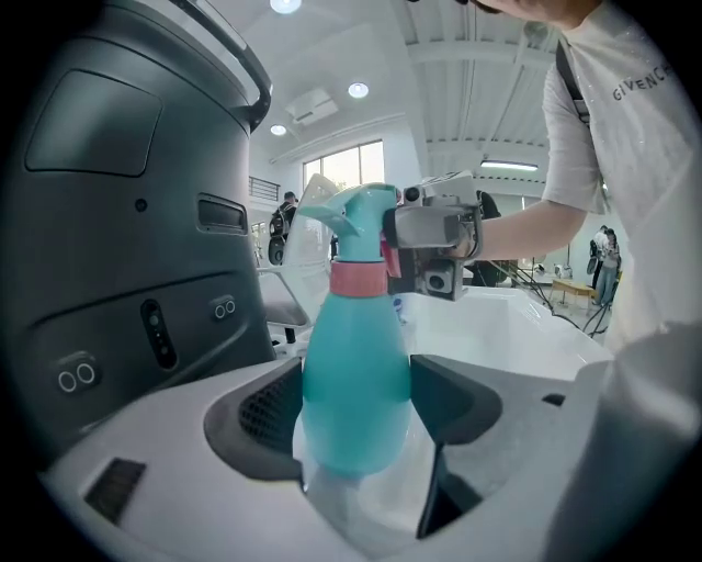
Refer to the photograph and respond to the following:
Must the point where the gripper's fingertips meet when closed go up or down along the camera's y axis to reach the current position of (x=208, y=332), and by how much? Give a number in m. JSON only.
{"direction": "down", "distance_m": 0.028}

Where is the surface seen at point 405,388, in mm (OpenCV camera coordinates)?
(29, 62, 81)

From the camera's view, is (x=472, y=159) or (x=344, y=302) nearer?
(x=344, y=302)

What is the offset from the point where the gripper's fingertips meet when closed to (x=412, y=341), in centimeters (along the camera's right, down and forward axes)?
(10.1, 6.2, 17.1)

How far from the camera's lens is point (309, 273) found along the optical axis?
0.653 meters

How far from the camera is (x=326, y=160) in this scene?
5150mm

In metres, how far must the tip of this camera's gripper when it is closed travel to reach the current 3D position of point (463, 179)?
0.189

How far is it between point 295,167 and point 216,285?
705.0 cm

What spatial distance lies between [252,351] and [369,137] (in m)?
5.873

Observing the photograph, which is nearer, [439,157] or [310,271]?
[310,271]

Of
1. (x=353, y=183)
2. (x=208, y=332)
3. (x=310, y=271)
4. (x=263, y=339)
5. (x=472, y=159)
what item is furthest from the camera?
(x=353, y=183)

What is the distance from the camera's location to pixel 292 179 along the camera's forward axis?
220.50 inches

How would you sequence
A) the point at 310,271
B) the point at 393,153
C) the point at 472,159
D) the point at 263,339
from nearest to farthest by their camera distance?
the point at 263,339 < the point at 310,271 < the point at 472,159 < the point at 393,153

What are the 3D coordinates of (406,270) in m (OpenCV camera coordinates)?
(0.061, -0.009, 0.185)

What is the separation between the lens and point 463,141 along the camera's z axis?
2.090m

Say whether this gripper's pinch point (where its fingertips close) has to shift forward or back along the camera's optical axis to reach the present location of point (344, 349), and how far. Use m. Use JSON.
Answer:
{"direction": "back", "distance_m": 0.036}

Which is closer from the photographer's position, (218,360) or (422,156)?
(218,360)

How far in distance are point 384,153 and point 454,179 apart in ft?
17.615

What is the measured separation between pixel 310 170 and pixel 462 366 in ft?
23.016

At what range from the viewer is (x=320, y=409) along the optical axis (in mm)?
76

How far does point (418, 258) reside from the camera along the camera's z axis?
0.615ft

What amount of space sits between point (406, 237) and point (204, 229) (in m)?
0.281

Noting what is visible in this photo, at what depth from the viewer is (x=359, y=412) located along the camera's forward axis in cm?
7.2

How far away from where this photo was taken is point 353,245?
7.9 cm

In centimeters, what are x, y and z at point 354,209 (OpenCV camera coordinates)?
(0.1, -3.5, 8.0)

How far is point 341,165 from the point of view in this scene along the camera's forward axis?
16.283 ft

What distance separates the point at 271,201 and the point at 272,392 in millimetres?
6882
